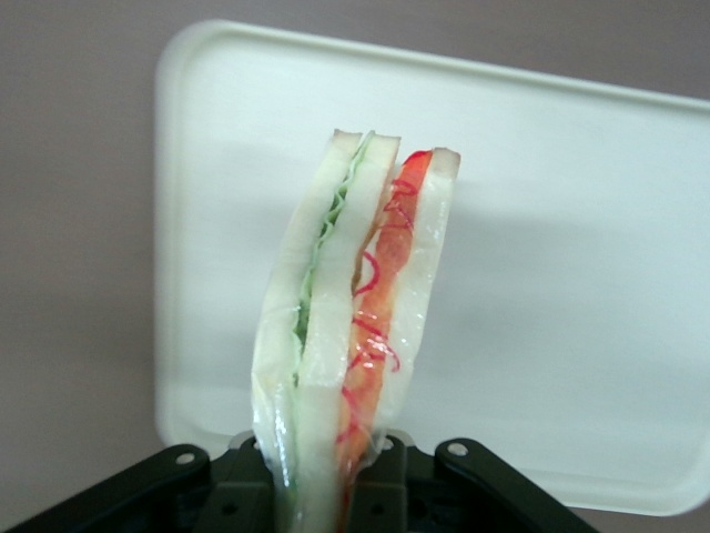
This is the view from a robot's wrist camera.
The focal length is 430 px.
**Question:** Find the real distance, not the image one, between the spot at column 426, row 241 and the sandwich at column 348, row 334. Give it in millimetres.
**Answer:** 38 mm.

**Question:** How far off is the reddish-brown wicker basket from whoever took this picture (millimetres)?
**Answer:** This photo doesn't show any reddish-brown wicker basket.

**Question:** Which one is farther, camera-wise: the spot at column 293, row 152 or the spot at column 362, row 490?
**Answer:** The spot at column 293, row 152.

